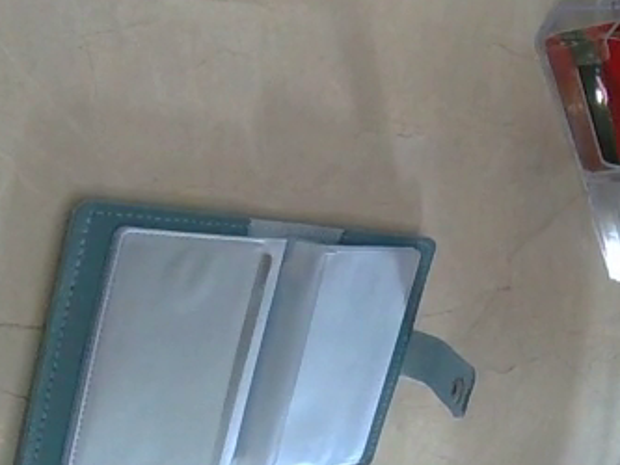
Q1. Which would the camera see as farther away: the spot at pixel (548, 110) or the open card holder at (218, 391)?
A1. The spot at pixel (548, 110)

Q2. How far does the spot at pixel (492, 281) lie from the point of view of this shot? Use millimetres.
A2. Roughly 354 millimeters

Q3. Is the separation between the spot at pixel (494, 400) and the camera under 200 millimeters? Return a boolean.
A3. False

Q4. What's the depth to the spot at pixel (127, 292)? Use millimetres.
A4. Roughly 213 millimeters

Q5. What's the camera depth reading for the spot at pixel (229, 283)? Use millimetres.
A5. Roughly 232 millimeters

